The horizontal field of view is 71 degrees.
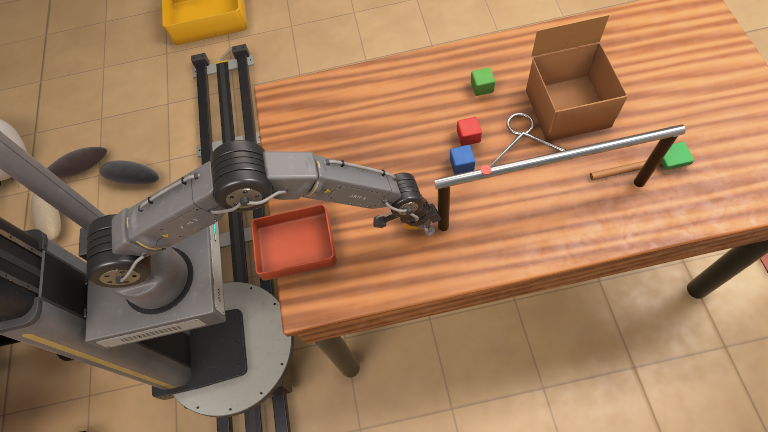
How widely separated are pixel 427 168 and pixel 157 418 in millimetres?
1347

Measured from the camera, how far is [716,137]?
1.39 meters

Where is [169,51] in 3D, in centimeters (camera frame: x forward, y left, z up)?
(271.6, 107.2, 82.2)

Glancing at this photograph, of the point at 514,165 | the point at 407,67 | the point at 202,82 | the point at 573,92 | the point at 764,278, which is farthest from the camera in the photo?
the point at 202,82

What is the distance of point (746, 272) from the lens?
1.97 meters

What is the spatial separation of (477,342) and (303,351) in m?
0.63

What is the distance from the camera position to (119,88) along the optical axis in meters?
2.64

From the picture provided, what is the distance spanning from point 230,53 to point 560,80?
176.1 centimetres

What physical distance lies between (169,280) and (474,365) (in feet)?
3.79

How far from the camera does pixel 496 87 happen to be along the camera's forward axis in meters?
1.52

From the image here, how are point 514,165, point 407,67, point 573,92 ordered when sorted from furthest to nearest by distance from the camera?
point 407,67 > point 573,92 > point 514,165

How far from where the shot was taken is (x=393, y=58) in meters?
1.60

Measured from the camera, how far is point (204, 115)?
2.47m

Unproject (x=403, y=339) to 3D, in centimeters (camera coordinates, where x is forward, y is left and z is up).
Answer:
(197.7, -7.1, -44.9)

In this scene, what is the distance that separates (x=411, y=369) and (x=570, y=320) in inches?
23.51

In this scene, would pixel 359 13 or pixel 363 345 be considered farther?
pixel 359 13

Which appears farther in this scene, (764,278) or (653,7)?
(764,278)

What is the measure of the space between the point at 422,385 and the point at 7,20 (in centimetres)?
290.2

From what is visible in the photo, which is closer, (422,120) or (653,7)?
(422,120)

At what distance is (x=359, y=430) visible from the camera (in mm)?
1854

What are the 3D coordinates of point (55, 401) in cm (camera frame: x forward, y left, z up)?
(199.3, 120.4, -68.0)

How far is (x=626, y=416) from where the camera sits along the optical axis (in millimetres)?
1798

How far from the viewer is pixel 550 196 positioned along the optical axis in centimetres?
135.9
